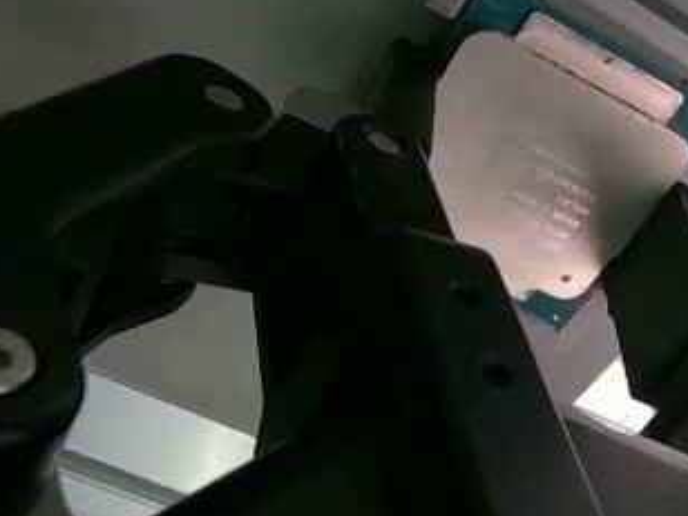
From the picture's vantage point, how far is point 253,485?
73 mm

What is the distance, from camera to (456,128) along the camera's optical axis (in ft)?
0.465

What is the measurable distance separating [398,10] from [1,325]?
9.5 cm

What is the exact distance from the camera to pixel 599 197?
0.146 metres

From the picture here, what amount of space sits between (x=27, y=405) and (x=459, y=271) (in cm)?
4.3

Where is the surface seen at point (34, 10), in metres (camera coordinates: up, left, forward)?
(0.043, 0.052, 0.158)

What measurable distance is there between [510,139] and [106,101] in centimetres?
6.7

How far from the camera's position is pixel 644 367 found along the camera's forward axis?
135 millimetres

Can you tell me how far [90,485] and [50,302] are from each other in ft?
0.601

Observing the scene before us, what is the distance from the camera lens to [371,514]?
7.4 cm

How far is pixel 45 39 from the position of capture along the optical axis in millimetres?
161

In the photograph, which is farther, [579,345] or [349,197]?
[579,345]

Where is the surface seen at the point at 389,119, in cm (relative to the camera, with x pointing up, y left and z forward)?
(2.0, -0.7, 12.5)

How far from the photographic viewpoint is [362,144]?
0.113 meters

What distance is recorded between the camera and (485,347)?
0.083 meters

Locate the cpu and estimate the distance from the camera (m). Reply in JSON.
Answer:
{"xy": [555, 166], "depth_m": 0.143}

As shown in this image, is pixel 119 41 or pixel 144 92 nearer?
pixel 144 92

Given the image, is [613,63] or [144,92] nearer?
[144,92]
